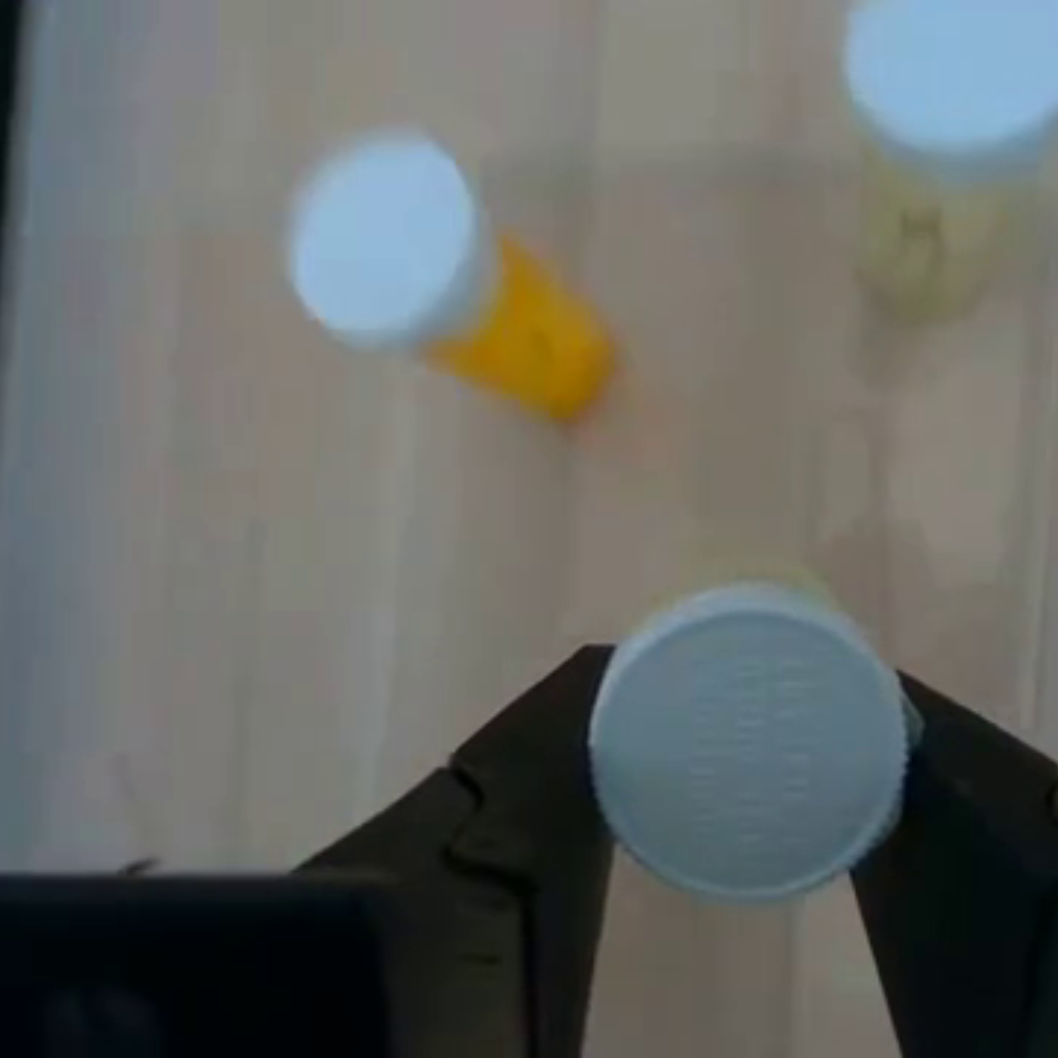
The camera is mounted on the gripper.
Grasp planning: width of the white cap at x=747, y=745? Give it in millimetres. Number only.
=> 26
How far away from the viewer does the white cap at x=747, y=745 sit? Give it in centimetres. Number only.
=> 7.8
